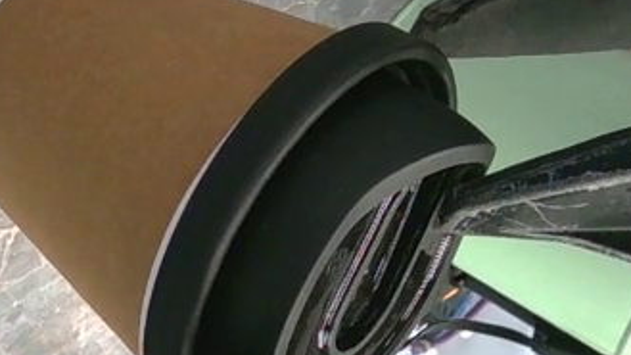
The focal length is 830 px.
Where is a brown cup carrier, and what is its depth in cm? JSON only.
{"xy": [221, 150], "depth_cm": 13.2}
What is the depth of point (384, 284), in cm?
16.5
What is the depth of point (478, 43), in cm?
18.1
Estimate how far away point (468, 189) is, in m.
0.16
